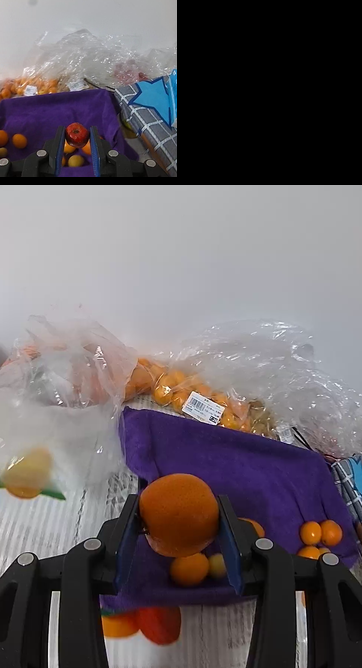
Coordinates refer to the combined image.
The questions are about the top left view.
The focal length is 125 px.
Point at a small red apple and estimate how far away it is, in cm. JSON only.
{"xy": [77, 135], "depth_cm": 10.9}
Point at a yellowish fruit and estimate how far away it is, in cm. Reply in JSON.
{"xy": [76, 160], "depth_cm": 19.3}
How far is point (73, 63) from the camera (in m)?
0.396
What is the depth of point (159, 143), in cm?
16.3
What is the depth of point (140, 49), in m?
0.367
